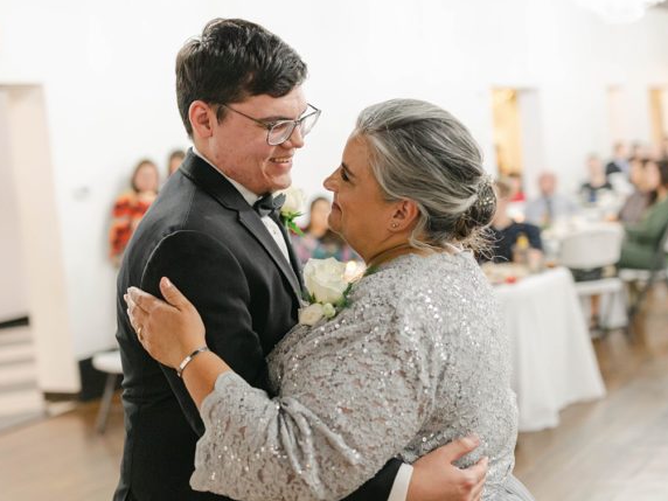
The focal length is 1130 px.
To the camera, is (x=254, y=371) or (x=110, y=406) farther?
(x=110, y=406)

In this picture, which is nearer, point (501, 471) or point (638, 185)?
point (501, 471)

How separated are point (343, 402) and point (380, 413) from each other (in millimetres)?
57

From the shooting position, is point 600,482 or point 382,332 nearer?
point 382,332

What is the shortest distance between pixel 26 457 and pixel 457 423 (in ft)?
16.1

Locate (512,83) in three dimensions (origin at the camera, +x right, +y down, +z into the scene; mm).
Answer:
(2162, -2027, 13614)

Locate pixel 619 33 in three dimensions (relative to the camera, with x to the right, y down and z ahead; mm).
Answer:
(4466, -3397, 17493)

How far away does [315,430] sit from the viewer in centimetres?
164

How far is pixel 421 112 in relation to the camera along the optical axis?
174cm

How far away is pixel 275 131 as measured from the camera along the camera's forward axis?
190cm

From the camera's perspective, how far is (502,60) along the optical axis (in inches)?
526

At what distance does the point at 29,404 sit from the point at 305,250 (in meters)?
2.16

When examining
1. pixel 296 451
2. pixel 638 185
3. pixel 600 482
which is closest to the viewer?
pixel 296 451

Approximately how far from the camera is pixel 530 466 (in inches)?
212

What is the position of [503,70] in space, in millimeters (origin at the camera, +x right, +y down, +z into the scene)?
(2028, -2146, 13377)

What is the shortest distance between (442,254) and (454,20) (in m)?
10.7

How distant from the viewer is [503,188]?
9.17 metres

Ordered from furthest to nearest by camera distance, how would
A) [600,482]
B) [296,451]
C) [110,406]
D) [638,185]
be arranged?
1. [638,185]
2. [110,406]
3. [600,482]
4. [296,451]

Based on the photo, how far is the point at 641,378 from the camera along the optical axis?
704 cm

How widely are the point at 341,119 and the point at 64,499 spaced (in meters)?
5.36

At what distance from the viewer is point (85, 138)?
24.9ft

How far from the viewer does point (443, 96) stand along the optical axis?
1179 centimetres

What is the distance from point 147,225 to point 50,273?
5917 mm
